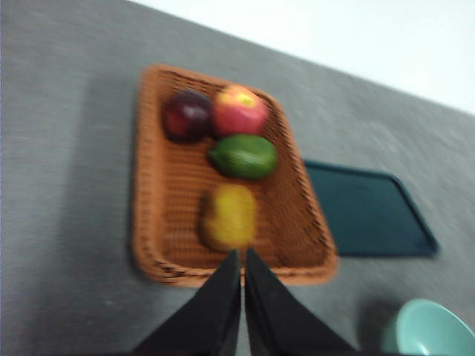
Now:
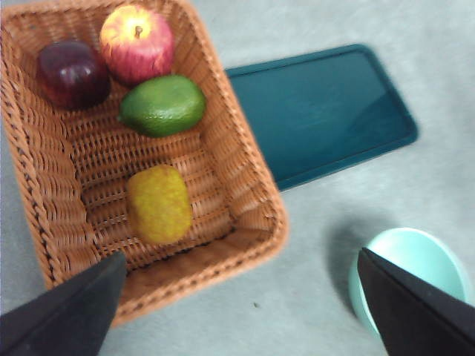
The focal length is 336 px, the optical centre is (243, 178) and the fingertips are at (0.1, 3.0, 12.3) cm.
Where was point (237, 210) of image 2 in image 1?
[285, 250]
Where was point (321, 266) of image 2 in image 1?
[352, 332]
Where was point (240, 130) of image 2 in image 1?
[302, 183]
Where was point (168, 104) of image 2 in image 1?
[252, 151]
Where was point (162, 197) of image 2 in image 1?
[239, 205]
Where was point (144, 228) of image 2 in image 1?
[217, 224]
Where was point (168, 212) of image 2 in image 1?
[240, 218]
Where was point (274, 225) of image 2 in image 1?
[323, 258]
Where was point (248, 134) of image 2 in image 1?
[309, 188]
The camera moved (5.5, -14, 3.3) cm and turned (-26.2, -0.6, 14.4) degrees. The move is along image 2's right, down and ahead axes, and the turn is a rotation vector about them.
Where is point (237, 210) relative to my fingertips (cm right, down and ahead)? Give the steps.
Same point in image 1: (285, 250)
Lens distortion: small
Without the rotation = (285, 250) rotated by (26.2, 0.6, -14.4) degrees = (286, 82)
Disparity in y = 82 - 210 = -128 px
Pixels from centre = 82 - 178 = -96 px
Depth = (focal length × move down - pixels from centre × move ahead) / disparity = (336 × (-14) - (-96) × 3.3) / (-128) = (-4704 - (-316.8)) / (-128) = -4387.2 / (-128) = 34.3 cm
Right of the camera = (x - centre x) × depth / focal length = (237 - 243) × 34.3 / 336 = -0.6 cm
Down from the camera = (y - centre y) × depth / focal length = (210 - 178) × 34.3 / 336 = 3.3 cm
From the fingertips = (right, down, depth) - fingertips = (-0.6, 3.3, 34.3) - (0.1, 3.0, 12.3) = (-0.7, 0.3, 22.0) cm
Between the fingers? no
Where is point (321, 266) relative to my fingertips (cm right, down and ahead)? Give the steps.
Same point in image 1: (352, 332)
Lens distortion: small
Without the rotation = (352, 332) rotated by (26.2, 0.6, -14.4) degrees = (361, 141)
Disparity in y = 141 - 266 = -125 px
Pixels from centre = 141 - 178 = -37 px
Depth = (focal length × move down - pixels from centre × move ahead) / disparity = (336 × (-14) - (-37) × 3.3) / (-125) = (-4704 - (-122.1)) / (-125) = -4581.9 / (-125) = 36.7 cm
Right of the camera = (x - centre x) × depth / focal length = (321 - 243) × 36.7 / 336 = 8.5 cm
Down from the camera = (y - centre y) × depth / focal length = (266 - 178) × 36.7 / 336 = 9.6 cm
From the fingertips = (right, down, depth) - fingertips = (8.5, 9.6, 36.7) - (0.1, 3.0, 12.3) = (8.4, 6.6, 24.4) cm
Between the fingers? no
